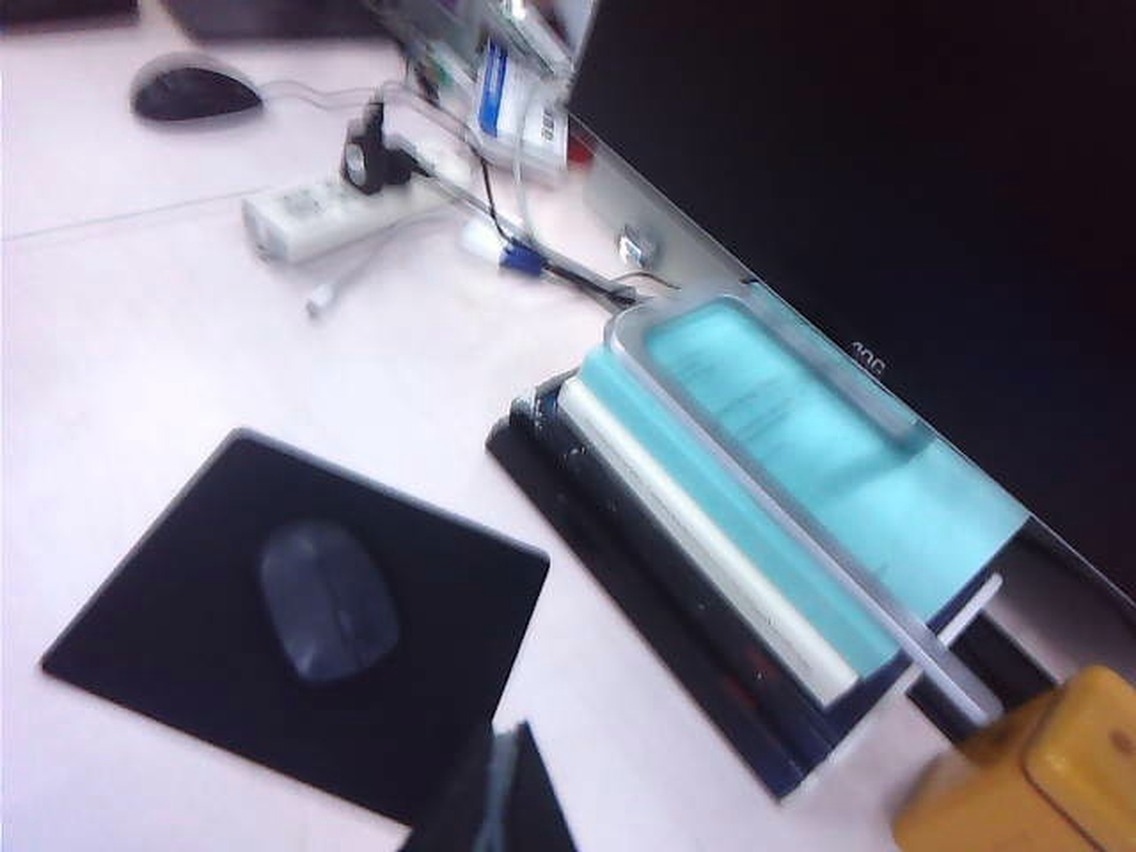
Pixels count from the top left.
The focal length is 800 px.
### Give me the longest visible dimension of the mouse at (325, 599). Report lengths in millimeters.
Looks like 93 mm.

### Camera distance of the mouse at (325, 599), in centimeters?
Looks like 43.3 cm.

